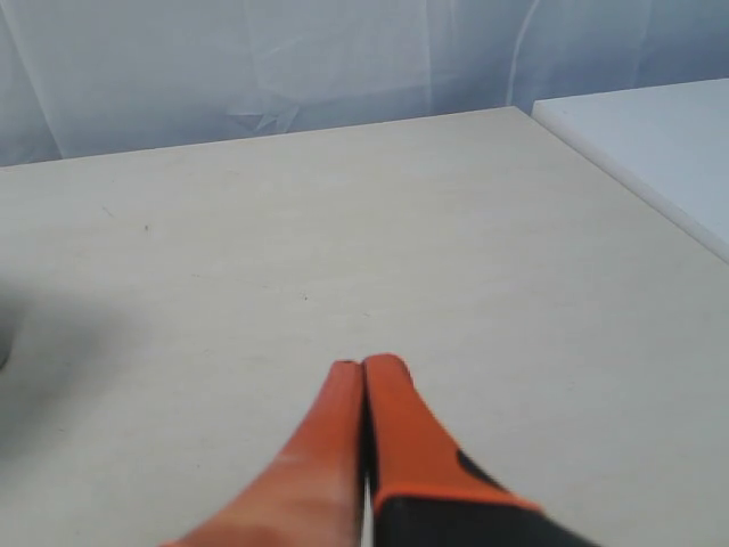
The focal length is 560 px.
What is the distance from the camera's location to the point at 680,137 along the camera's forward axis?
0.615 meters

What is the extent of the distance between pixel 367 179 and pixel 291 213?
9.7 centimetres

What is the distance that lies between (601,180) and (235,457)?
43.3 cm

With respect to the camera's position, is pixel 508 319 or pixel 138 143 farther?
pixel 138 143

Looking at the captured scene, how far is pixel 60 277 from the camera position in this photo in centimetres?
45.5

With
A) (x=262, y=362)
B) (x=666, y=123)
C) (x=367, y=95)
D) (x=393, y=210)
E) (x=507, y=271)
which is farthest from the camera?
(x=367, y=95)

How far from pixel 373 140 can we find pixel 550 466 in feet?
1.446

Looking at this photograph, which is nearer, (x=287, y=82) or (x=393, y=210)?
(x=393, y=210)

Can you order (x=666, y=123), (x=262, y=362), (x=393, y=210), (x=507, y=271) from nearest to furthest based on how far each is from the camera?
(x=262, y=362) → (x=507, y=271) → (x=393, y=210) → (x=666, y=123)

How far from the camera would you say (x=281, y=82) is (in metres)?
0.703

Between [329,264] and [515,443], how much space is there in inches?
8.11

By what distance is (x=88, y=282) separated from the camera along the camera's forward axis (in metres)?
0.450

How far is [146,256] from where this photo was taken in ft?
1.561

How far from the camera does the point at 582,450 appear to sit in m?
0.307

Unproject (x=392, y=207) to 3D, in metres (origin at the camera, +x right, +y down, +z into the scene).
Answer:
(0.028, -0.039, 0.529)

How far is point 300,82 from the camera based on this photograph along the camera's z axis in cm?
70.8

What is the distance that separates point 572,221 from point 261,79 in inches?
16.23

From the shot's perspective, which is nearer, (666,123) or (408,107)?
(666,123)

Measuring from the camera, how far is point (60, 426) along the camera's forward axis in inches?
13.11

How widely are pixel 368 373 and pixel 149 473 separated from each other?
0.818 ft

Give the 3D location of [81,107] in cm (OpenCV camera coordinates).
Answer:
(-33.5, -16.9, 67.4)

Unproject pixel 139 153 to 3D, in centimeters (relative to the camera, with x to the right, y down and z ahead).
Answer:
(-25.7, -11.1, 65.1)

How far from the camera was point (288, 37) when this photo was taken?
0.673 meters
